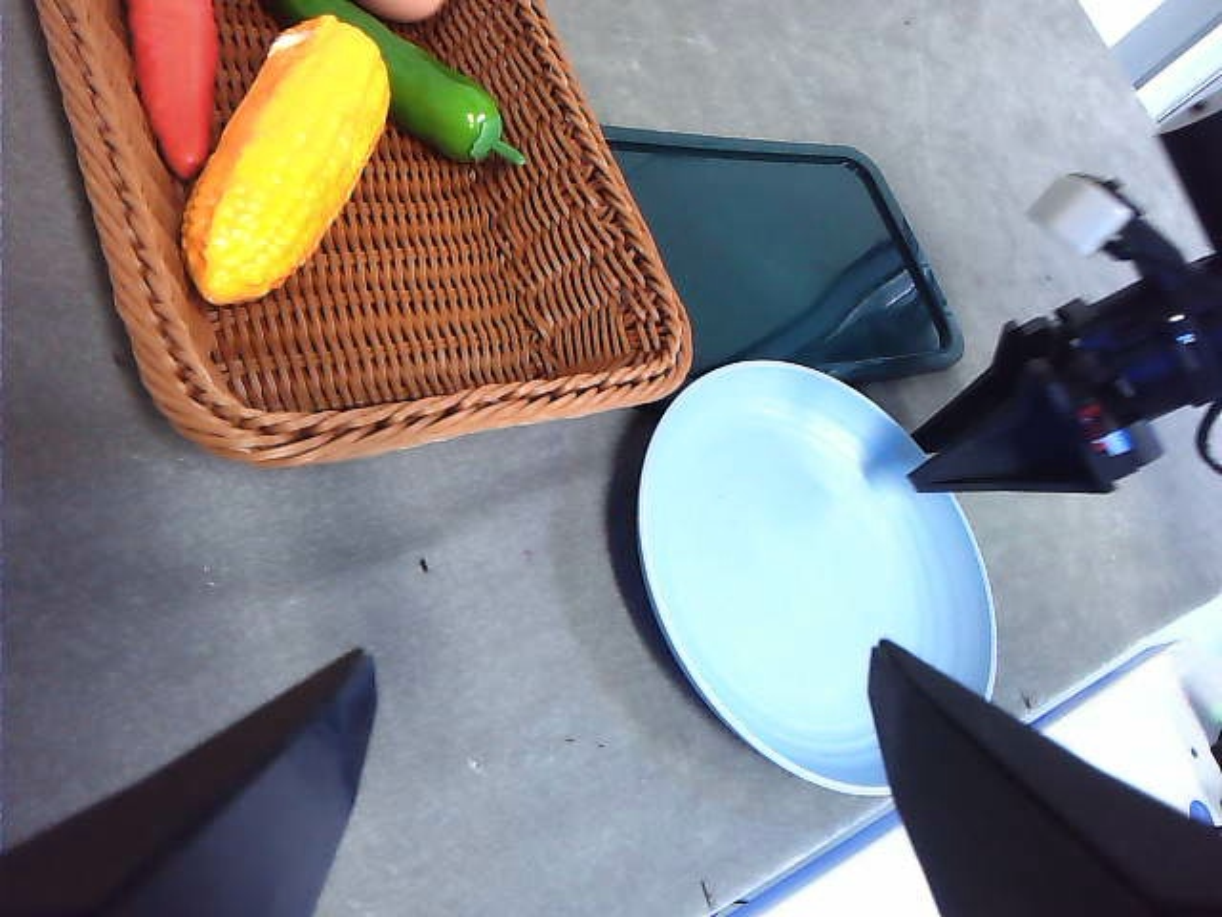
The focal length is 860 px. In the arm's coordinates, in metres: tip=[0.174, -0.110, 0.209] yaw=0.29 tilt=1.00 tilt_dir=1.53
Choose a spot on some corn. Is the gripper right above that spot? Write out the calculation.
Corn: at (298, 142)
Spot straight below the gripper: (350, 857)
Offset right in the image ~ -0.068 m
Offset up in the image ~ 0.214 m
Image right, in the arm's axes = (cos(yaw), sin(yaw)) = (cos(0.29), sin(0.29)) = (0.958, 0.286)
Image up, in the arm's axes = (-sin(yaw), cos(yaw)) = (-0.286, 0.958)
Move = offset right * image right + offset up * image up = -0.068 * (0.958, 0.286) + 0.214 * (-0.286, 0.958) = (-0.126, 0.186) m
New position = tip + move = (0.174, -0.110) + (-0.126, 0.186) = (0.048, 0.076) m
Length of the move = sqrt((-0.126)**2 + 0.186**2) = 0.225 m
Lined up (within 0.02 m)? 0.225 >= 0.02, so no
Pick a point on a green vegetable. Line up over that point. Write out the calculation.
Green vegetable: at (440, 104)
Spot straight below the gripper: (350, 857)
Offset right in the image ~ -0.021 m, after correcting for the viewing angle (in raw pixels, the point is right of the landing spot)
Offset up in the image ~ 0.279 m
Image right, in the arm's axes = (cos(yaw), sin(yaw)) = (cos(0.29), sin(0.29)) = (0.958, 0.286)
Image up, in the arm's axes = (-sin(yaw), cos(yaw)) = (-0.286, 0.958)
Move = offset right * image right + offset up * image up = -0.021 * (0.958, 0.286) + 0.279 * (-0.286, 0.958) = (-0.100, 0.261) m
New position = tip + move = (0.174, -0.110) + (-0.100, 0.261) = (0.074, 0.151) m
Length of the move = sqrt((-0.100)**2 + 0.261**2) = 0.280 m
Lined up before the move (within 0.02 m)? 0.280 >= 0.02, so no
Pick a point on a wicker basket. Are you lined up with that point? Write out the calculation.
Wicker basket: at (472, 297)
Spot straight below the gripper: (350, 857)
Offset right in the image ~ 0.010 m
Offset up in the image ~ 0.215 m
Image right, in the arm's axes = (cos(yaw), sin(yaw)) = (cos(0.29), sin(0.29)) = (0.958, 0.286)
Image up, in the arm's axes = (-sin(yaw), cos(yaw)) = (-0.286, 0.958)
Move = offset right * image right + offset up * image up = 0.010 * (0.958, 0.286) + 0.215 * (-0.286, 0.958) = (-0.052, 0.209) m
New position = tip + move = (0.174, -0.110) + (-0.052, 0.209) = (0.122, 0.099) m
Length of the move = sqrt((-0.052)**2 + 0.209**2) = 0.215 m
Lined up (within 0.02 m)? 0.215 >= 0.02, so no
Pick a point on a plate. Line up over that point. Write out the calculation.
Plate: at (795, 549)
Spot straight below the gripper: (350, 857)
Offset right in the image ~ 0.184 m
Offset up in the image ~ 0.144 m
Image right, in the arm's axes = (cos(yaw), sin(yaw)) = (cos(0.29), sin(0.29)) = (0.958, 0.286)
Image up, in the arm's axes = (-sin(yaw), cos(yaw)) = (-0.286, 0.958)
Move = offset right * image right + offset up * image up = 0.184 * (0.958, 0.286) + 0.144 * (-0.286, 0.958) = (0.135, 0.191) m
New position = tip + move = (0.174, -0.110) + (0.135, 0.191) = (0.309, 0.081) m
Length of the move = sqrt(0.135**2 + 0.191**2) = 0.234 m
Lined up before the move (within 0.02 m)? 0.234 >= 0.02, so no
